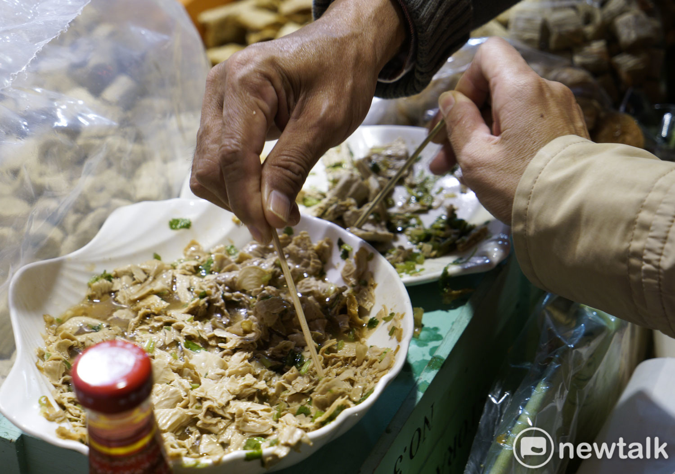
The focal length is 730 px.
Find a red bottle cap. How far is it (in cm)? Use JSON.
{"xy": [112, 376], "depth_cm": 29.2}
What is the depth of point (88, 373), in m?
0.29
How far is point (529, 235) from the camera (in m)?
0.42
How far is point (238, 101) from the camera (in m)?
0.42
